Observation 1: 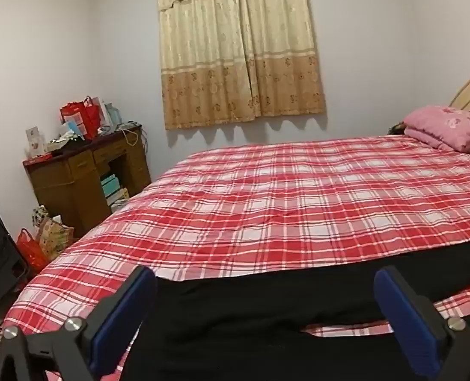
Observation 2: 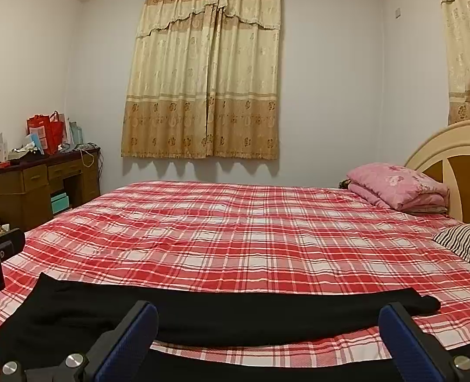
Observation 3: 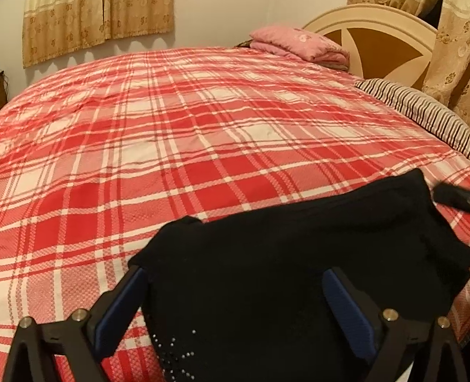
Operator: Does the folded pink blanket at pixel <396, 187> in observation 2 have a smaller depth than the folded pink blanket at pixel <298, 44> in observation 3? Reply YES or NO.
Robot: NO
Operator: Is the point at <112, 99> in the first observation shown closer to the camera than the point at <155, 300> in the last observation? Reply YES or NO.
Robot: NO
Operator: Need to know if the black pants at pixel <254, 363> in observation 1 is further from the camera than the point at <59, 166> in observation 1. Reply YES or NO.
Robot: NO
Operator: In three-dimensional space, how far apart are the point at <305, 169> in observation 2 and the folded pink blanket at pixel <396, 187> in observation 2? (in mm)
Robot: About 1297 millimeters
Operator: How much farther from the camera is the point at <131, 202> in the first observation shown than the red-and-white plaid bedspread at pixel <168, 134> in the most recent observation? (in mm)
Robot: 671 millimeters
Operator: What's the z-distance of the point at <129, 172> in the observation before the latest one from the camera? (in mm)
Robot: About 2656 millimeters
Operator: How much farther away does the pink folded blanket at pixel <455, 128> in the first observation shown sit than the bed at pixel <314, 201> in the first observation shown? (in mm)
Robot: About 205 millimeters
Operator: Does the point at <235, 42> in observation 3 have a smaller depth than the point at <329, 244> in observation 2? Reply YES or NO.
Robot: NO
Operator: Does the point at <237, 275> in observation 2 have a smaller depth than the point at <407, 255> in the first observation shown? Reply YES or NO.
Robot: NO
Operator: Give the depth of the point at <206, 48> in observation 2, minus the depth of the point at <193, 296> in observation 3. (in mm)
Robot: 2162 millimeters
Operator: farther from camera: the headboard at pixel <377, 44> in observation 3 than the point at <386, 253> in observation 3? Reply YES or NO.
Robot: YES
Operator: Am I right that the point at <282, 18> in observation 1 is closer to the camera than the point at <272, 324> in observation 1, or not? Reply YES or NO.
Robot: NO
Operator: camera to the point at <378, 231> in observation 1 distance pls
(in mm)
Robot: About 544 millimeters
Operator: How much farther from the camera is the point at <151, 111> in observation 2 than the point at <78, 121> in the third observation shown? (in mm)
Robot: 2154 millimeters
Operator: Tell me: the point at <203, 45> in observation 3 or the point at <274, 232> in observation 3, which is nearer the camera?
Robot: The point at <274, 232> in observation 3
